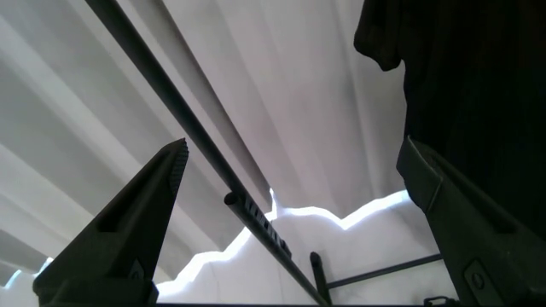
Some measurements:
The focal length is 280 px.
The point at (470, 102) is at a depth of 40.2 centimetres.
Comparing the point at (358, 216) and the point at (246, 114), the more distant object is the point at (358, 216).
Judging by eye, the point at (315, 286) is 98.7 centimetres from the camera.
The additional distance from the camera to the point at (68, 132), beyond the point at (26, 88), is 11.6 centimetres.
A string stretched from the point at (26, 88) to the point at (246, 114) would measure 57.7 centimetres.
As the crow flies, the point at (470, 102) to the point at (315, 286) is 81.0 centimetres.
